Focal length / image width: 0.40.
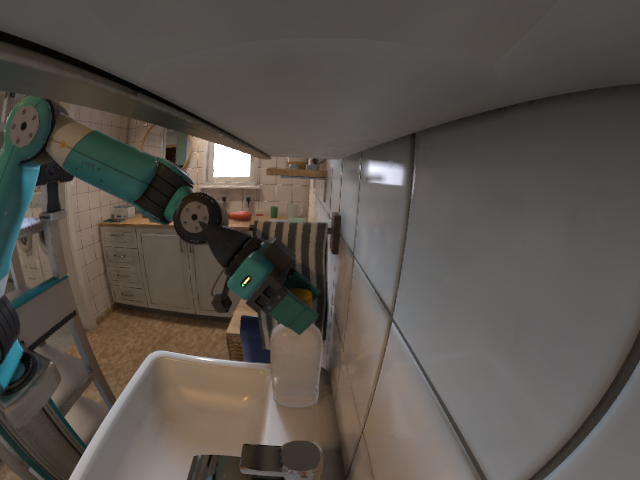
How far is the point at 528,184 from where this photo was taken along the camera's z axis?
0.201 feet

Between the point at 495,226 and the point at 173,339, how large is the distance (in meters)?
2.212

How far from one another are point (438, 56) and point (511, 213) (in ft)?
0.184

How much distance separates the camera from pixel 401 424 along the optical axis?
0.445 feet

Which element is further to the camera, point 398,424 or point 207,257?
point 207,257

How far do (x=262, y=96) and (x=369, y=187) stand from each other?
0.184m

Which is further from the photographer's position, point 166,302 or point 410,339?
point 166,302

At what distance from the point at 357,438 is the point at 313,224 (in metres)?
0.339

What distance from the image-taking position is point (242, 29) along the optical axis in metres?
0.040

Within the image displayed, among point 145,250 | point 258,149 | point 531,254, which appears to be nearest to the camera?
point 531,254

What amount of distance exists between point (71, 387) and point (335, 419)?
0.845 metres

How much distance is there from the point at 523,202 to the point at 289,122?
0.431 feet

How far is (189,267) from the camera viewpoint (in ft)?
6.146

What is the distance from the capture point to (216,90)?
0.080 m

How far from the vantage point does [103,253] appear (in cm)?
177.9

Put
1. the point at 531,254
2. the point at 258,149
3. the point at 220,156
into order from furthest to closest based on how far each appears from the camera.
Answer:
the point at 220,156 > the point at 258,149 > the point at 531,254

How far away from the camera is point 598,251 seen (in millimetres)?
36

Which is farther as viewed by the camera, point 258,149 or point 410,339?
point 258,149

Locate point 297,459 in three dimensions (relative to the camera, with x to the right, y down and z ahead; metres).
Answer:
(-0.018, 0.180, 0.157)

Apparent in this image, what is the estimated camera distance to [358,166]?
12.41 inches

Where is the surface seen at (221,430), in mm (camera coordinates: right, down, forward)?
(-189, 366, 375)

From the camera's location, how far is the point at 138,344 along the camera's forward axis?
61.51 inches

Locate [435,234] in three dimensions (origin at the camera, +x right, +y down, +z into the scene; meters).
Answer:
(0.060, -0.003, 0.125)
